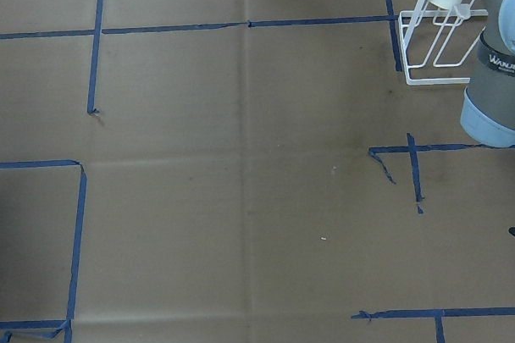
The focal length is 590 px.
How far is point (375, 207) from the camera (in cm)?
84.1
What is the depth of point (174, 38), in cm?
98.2
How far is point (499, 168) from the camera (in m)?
0.858
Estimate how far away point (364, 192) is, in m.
0.855
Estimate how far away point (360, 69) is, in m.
0.939
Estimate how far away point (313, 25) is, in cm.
97.6
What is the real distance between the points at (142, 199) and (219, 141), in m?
0.145
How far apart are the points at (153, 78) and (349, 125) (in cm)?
31.9
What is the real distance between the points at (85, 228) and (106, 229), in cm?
3.1
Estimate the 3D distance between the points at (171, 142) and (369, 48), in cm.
35.2
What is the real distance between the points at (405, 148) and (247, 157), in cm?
23.3
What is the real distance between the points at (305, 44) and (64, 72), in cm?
39.4
